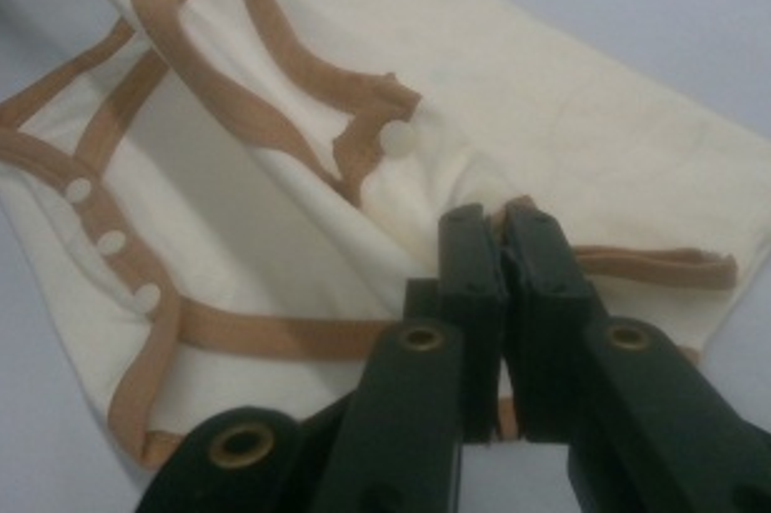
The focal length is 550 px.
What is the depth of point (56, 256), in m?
0.174
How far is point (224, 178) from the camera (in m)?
0.195
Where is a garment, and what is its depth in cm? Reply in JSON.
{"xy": [229, 181], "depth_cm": 19.4}
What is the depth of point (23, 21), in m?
0.252
